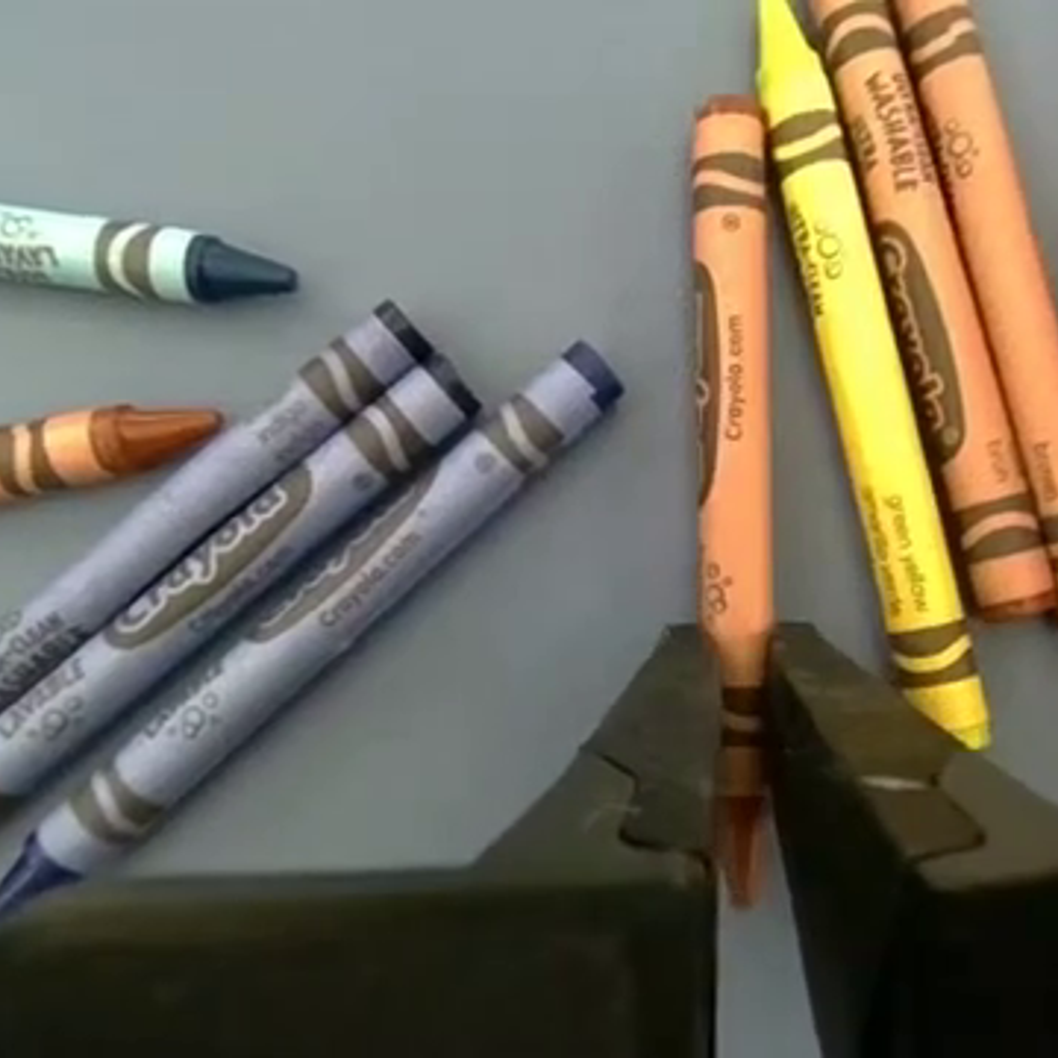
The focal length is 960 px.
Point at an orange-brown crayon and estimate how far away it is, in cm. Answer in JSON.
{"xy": [730, 130], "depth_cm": 11.0}
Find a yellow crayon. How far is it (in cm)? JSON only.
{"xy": [933, 656], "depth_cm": 10.4}
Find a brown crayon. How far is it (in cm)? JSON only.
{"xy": [965, 427], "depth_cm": 10.7}
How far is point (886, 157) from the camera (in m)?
0.110
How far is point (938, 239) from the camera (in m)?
0.109
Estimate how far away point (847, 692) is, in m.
0.087
